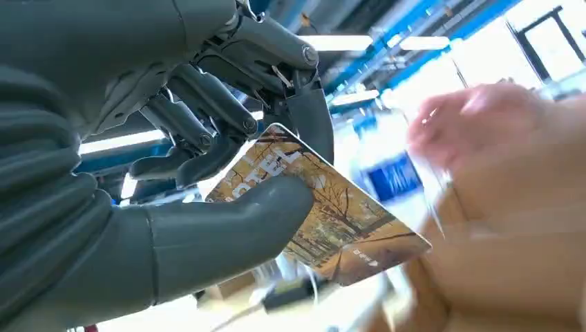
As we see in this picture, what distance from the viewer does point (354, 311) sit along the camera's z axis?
362 millimetres

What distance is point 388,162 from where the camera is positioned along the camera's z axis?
1.204ft

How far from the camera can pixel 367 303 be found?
0.370 metres
